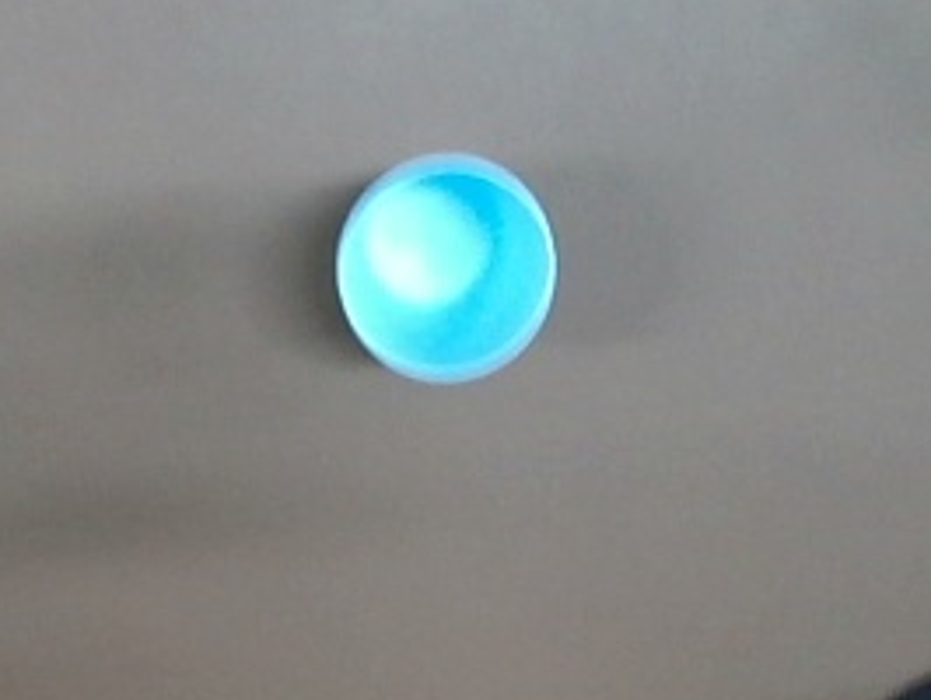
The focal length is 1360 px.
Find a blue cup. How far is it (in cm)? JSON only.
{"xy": [446, 264], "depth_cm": 54.2}
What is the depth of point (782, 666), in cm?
60.7
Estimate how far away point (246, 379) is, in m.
0.573
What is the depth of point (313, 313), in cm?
56.3
